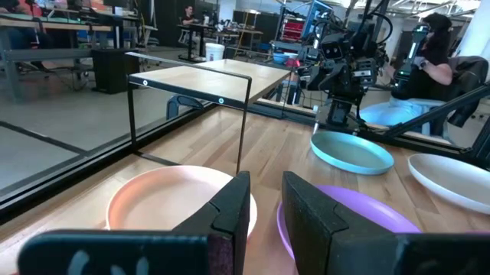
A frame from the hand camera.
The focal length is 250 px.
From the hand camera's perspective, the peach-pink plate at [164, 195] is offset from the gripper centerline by 0.15 m down.
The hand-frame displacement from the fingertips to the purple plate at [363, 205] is 0.17 m to the right, 0.17 m down and 0.23 m forward.
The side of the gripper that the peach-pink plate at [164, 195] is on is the left.
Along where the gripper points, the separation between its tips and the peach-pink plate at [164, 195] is 0.22 m.
